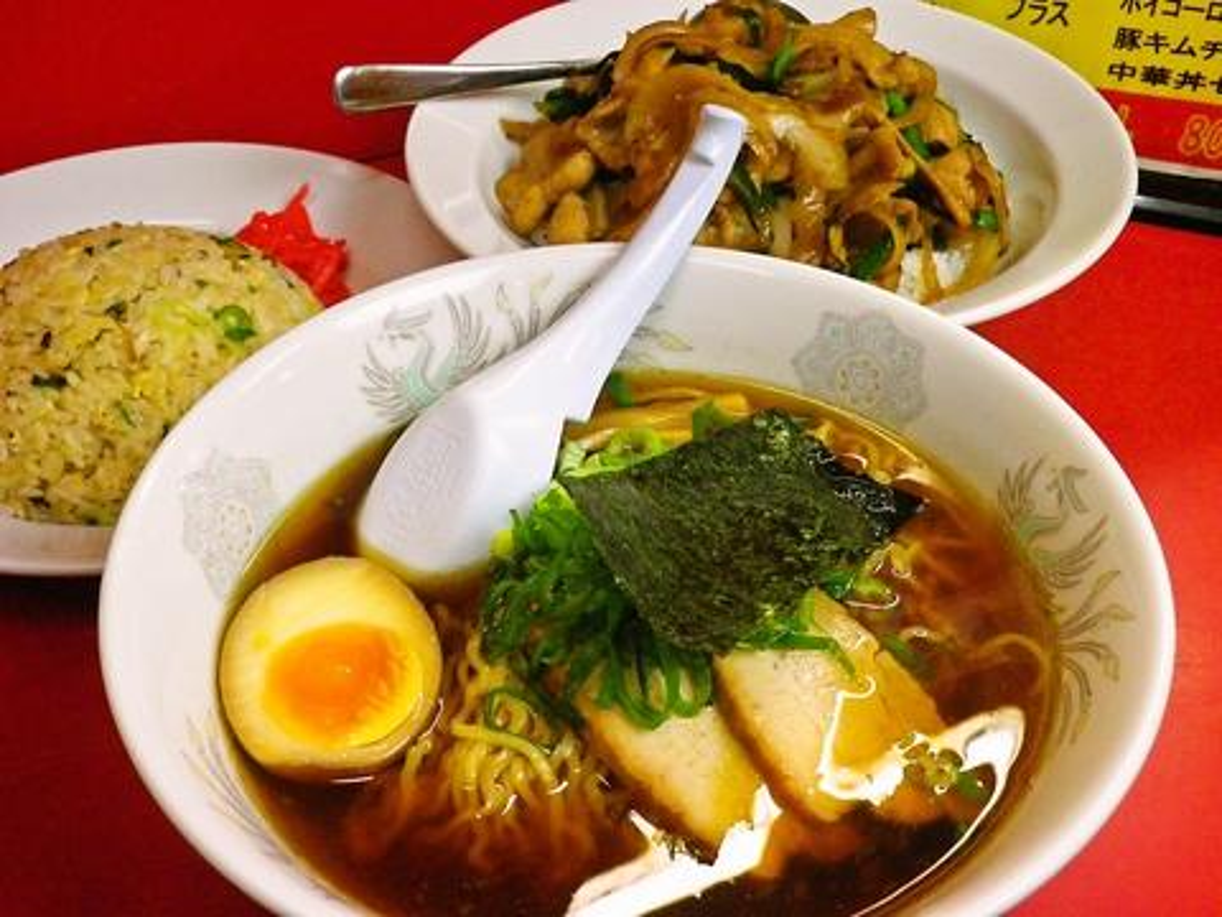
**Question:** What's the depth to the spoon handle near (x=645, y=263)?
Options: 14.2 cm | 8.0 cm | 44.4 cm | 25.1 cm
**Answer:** 44.4 cm

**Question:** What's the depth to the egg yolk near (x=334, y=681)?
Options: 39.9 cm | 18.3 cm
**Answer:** 39.9 cm

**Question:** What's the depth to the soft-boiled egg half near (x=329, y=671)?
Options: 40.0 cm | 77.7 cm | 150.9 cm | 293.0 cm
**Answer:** 40.0 cm

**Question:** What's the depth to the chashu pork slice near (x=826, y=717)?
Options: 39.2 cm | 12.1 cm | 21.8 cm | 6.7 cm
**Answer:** 39.2 cm

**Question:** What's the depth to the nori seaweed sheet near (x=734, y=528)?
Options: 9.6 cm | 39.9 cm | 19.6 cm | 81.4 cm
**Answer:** 39.9 cm

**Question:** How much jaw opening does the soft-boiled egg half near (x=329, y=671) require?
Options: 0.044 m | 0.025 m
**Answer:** 0.044 m

